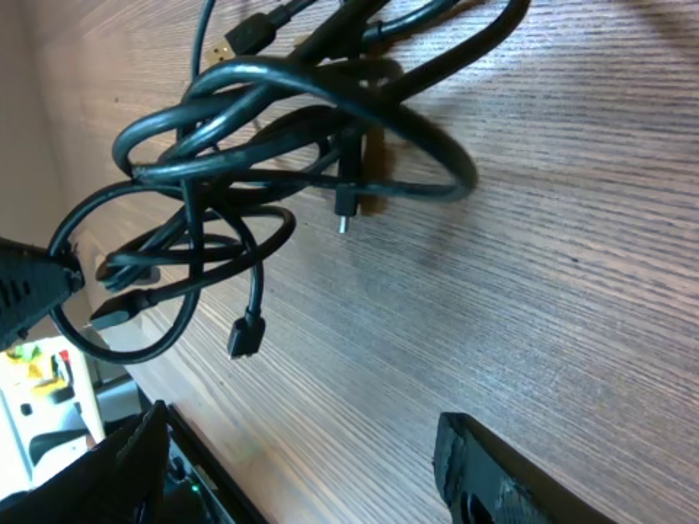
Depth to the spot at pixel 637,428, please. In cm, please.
17.1cm.
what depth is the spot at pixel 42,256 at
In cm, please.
18.4cm.
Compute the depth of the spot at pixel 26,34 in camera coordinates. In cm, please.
69.5cm.
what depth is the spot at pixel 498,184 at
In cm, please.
18.3cm.
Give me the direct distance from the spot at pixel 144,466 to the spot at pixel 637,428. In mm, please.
164mm.
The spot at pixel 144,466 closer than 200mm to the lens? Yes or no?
Yes.
